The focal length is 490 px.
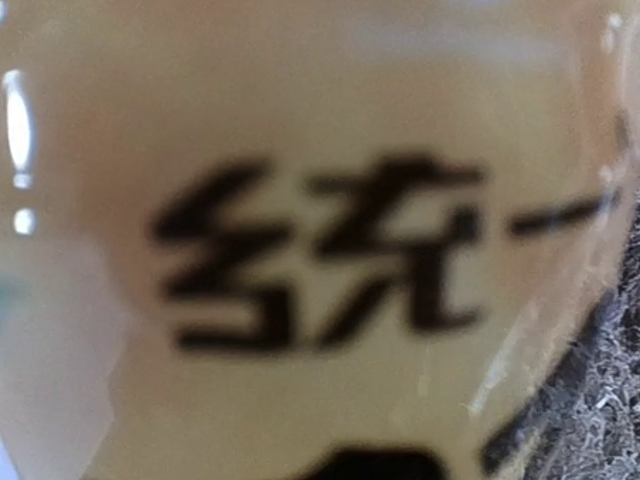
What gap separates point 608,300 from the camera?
0.286 metres

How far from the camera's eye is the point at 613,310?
28.0 cm

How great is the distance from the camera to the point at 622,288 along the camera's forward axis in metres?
0.280

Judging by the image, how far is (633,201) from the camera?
0.940ft

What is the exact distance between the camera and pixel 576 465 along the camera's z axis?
267 mm

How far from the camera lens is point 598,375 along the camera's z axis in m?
0.276

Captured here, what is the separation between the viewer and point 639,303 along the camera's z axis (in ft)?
0.879

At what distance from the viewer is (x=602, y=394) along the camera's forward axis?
271 millimetres
